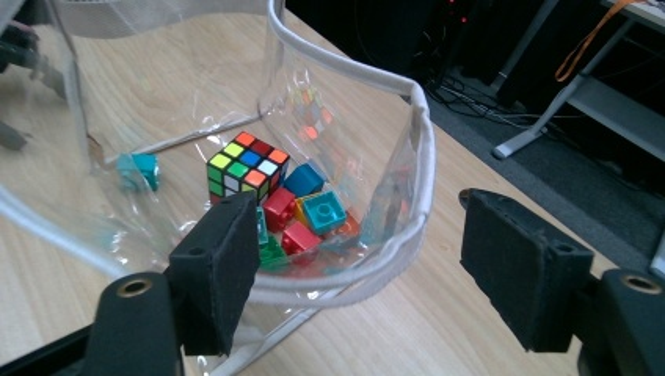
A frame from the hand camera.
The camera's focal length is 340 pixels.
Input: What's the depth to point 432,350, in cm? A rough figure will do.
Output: Roughly 30 centimeters
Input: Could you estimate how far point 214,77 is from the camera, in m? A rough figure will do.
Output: Roughly 0.48 meters
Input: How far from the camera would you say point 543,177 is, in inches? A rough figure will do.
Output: Roughly 65 inches
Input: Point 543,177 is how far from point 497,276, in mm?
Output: Roughly 1859 millimeters
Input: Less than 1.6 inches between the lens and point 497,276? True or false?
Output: False
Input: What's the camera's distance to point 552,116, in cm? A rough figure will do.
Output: Roughly 176 centimeters
